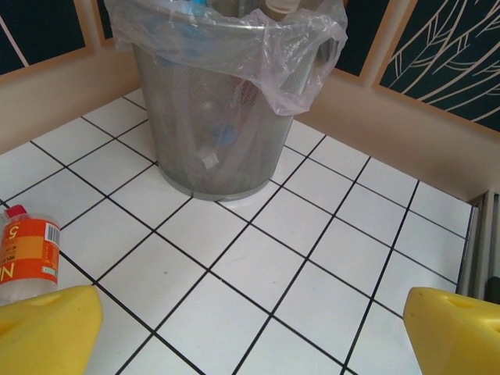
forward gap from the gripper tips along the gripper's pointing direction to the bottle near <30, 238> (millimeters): 216
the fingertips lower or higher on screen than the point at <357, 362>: higher
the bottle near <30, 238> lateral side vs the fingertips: left
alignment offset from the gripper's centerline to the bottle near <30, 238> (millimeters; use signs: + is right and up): -250, -132
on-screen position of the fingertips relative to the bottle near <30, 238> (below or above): below
